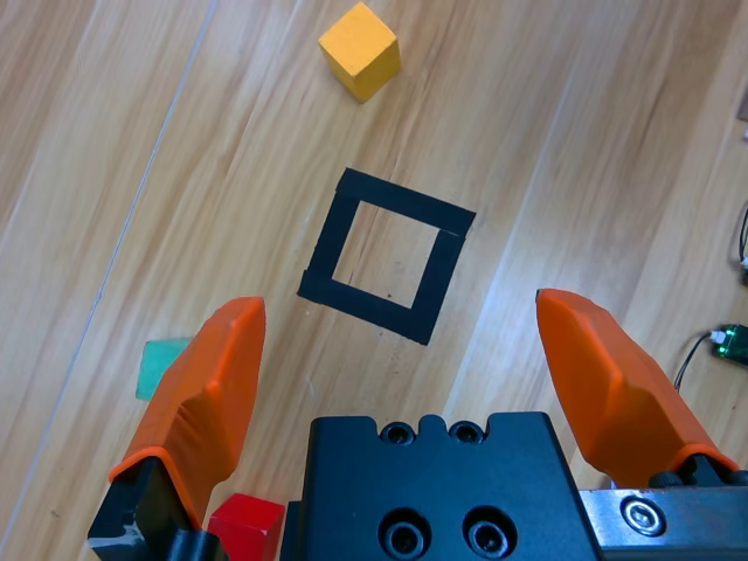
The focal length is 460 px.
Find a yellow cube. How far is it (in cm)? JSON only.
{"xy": [359, 46], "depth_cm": 30.9}
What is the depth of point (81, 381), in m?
0.363
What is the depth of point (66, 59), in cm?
38.2
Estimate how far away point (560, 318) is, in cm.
12.1
